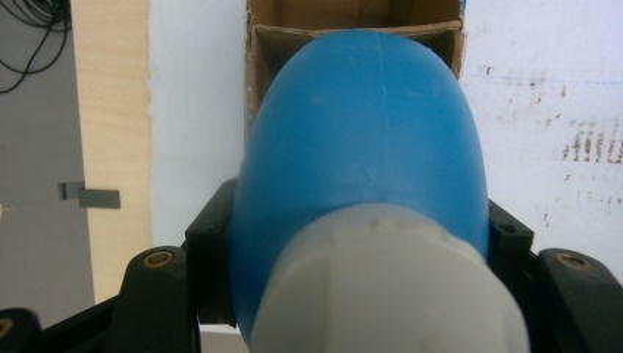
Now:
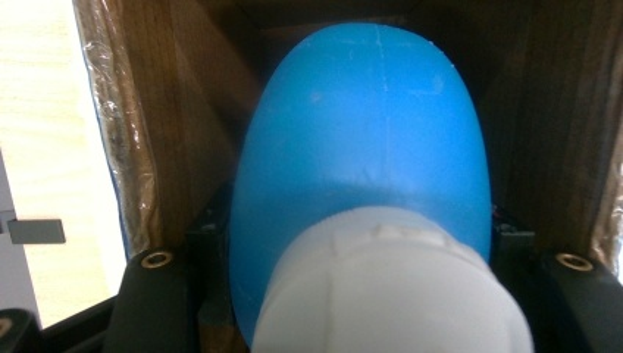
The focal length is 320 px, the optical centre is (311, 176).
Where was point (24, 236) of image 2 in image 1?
[89, 201]
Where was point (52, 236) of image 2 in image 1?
[110, 202]
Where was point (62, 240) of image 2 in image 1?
[118, 206]
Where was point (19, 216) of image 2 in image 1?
[87, 186]
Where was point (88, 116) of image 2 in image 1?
[151, 116]
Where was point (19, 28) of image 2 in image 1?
[109, 50]
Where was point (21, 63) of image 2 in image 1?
[106, 74]
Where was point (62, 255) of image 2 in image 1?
[116, 218]
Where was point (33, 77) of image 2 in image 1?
[113, 84]
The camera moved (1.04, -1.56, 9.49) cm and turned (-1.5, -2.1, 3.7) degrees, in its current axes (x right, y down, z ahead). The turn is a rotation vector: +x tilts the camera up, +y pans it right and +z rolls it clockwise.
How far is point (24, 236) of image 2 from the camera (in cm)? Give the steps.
Same point in image 1: (89, 201)
Lens distortion: small
With the camera's turn undone = (89, 201) rotated by (1.5, 2.1, -3.7) degrees = (108, 206)
Parallax in x = 108 - 24 = 84 px
Pixels from centre = 108 - 311 = -203 px
Depth = (focal length × move right - pixels from centre × move ahead) / parallax = (320 × 1.04 - (-203) × 9.49) / 84 = (332.8 - (-1926.47)) / 84 = 2259.27 / 84 = 26.9 cm
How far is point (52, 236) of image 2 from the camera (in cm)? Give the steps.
Same point in image 1: (110, 202)
Lens distortion: small
With the camera's turn undone = (110, 202) rotated by (1.5, 2.1, -3.7) degrees = (128, 205)
Parallax in x = 128 - 52 = 76 px
Pixels from centre = 128 - 311 = -183 px
Depth = (focal length × move right - pixels from centre × move ahead) / parallax = (320 × 1.04 - (-183) × 9.49) / 76 = (332.8 - (-1736.67)) / 76 = 2069.47 / 76 = 27.2 cm
